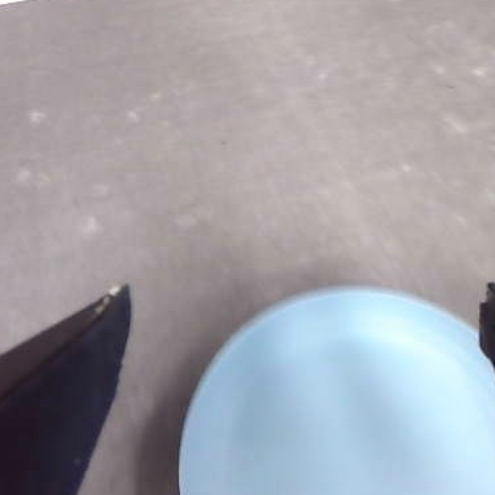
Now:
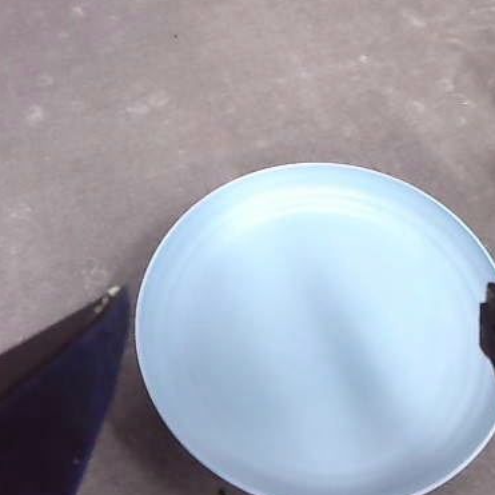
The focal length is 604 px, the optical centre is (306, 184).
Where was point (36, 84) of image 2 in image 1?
[91, 194]
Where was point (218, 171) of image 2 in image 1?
[261, 290]
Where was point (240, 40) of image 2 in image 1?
[286, 147]
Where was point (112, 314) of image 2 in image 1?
on the gripper
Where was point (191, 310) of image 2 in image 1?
[232, 448]
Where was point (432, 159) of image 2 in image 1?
[476, 281]
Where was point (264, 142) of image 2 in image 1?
[307, 258]
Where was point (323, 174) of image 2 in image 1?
[366, 302]
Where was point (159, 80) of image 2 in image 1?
[207, 190]
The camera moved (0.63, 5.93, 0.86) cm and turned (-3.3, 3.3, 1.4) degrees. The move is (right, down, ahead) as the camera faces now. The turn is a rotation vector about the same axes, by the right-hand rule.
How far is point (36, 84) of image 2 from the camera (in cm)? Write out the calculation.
In image 1: (91, 194)
Lens distortion: small
With the camera's turn undone = (91, 194) rotated by (3.3, -3.3, -1.4) degrees = (51, 165)
Shift in y = 165 - 84 = 81 px
Pixels from centre = 165 - 184 = -19 px
Depth = (focal length · move down - pixels from centre · move ahead) / shift = (604 · 5.93 - (-19) · 0.86) / 81 = (3581.72 - (-16.34)) / 81 = 3598.06 / 81 = 44.4 cm
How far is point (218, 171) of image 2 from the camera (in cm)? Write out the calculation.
In image 1: (261, 290)
Lens distortion: small
With the camera's turn undone = (261, 290) rotated by (3.3, -3.3, -1.4) degrees = (229, 256)
Shift in y = 256 - 171 = 85 px
Pixels from centre = 256 - 184 = 72 px
Depth = (focal length · move down - pixels from centre · move ahead) / shift = (604 · 5.93 - 72 · 0.86) / 85 = (3581.72 - 61.92) / 85 = 3519.8 / 85 = 41.4 cm
